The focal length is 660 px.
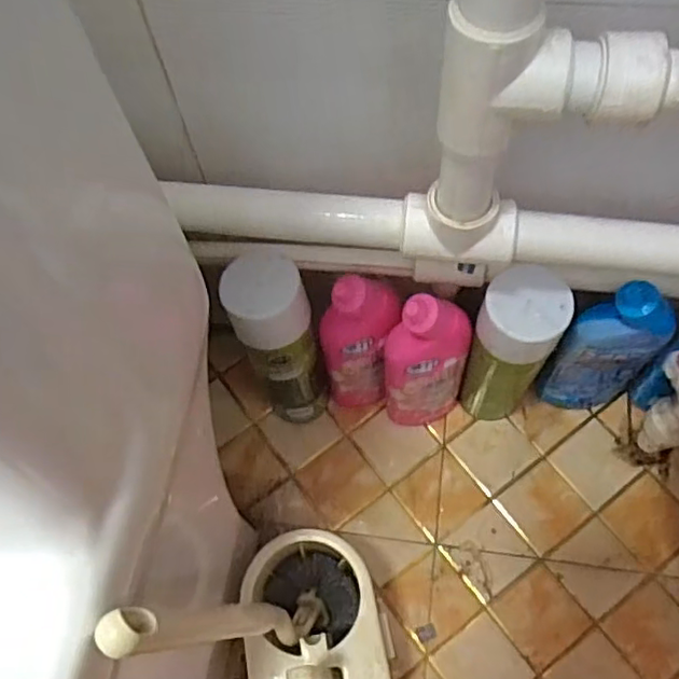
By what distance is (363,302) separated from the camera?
514mm

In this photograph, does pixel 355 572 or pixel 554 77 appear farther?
pixel 355 572

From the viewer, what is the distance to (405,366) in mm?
555

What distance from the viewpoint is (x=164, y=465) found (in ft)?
1.106

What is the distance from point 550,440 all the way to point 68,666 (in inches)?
20.66

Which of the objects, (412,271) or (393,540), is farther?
(393,540)

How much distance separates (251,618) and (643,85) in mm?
442

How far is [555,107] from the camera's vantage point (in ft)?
0.997

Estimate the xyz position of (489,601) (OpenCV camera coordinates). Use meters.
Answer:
(0.140, 0.244, 0.617)

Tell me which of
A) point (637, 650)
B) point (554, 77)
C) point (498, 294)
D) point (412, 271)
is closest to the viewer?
point (554, 77)

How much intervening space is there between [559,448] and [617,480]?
0.198ft

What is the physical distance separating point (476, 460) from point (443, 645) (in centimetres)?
17.6

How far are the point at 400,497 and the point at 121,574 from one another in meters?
0.393

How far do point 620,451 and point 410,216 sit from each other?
1.293ft

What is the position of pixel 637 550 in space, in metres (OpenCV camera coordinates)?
(0.281, 0.199, 0.626)

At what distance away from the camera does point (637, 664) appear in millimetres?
588

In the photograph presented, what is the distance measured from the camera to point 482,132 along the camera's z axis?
32.6 cm

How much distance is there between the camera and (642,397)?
67.9 centimetres

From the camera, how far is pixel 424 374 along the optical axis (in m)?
0.557

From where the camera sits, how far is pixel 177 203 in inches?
16.20

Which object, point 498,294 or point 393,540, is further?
point 393,540

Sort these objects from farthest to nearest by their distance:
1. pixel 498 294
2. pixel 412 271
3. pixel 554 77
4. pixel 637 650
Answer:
1. pixel 637 650
2. pixel 412 271
3. pixel 498 294
4. pixel 554 77

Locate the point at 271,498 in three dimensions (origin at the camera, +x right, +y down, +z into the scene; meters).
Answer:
(-0.070, 0.162, 0.676)
